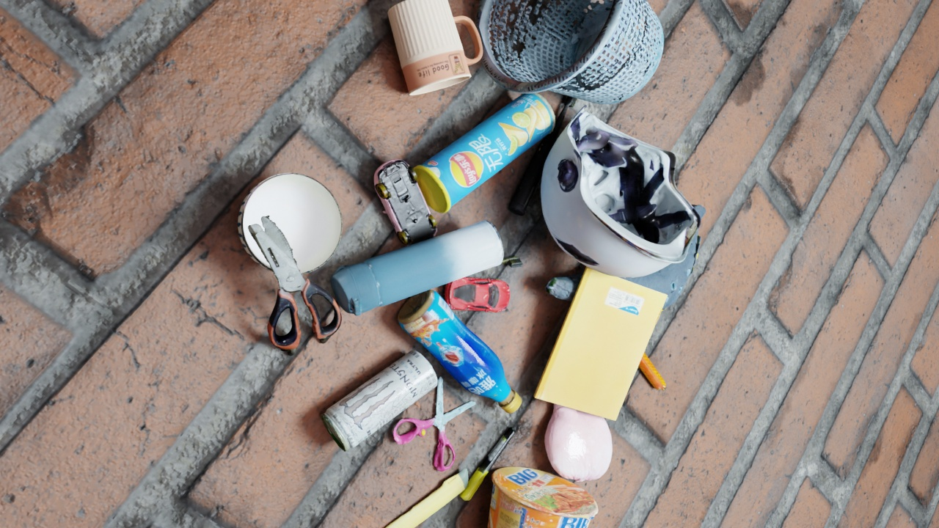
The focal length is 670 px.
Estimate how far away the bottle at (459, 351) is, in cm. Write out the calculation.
Opposite edges: (408, 298), (518, 408)
Real size across the view ~ 21.1 cm
Size in the image = sqrt((518 - 408)**2 + (408 - 298)**2) = 156 px
Depth = focal length * real size / size in the image = 670 * 21.1 / 156 = 90.6 cm
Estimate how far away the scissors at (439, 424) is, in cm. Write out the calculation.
Opposite edges: (442, 378), (395, 442)
Real size across the view ~ 10.9 cm
Size in the image = sqrt((442 - 395)**2 + (442 - 378)**2) = 79 px
Depth = focal length * real size / size in the image = 670 * 10.9 / 79 = 92.4 cm
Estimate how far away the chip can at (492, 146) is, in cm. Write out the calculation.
Opposite edges: (423, 195), (552, 108)
Real size across the view ~ 21.1 cm
Size in the image = sqrt((552 - 423)**2 + (195 - 108)**2) = 156 px
Depth = focal length * real size / size in the image = 670 * 21.1 / 156 = 90.6 cm
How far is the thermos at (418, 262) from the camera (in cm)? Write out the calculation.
Opposite edges: (334, 296), (500, 237)
Real size across the view ~ 22.6 cm
Size in the image = sqrt((500 - 334)**2 + (296 - 237)**2) = 176 px
Depth = focal length * real size / size in the image = 670 * 22.6 / 176 = 86.0 cm
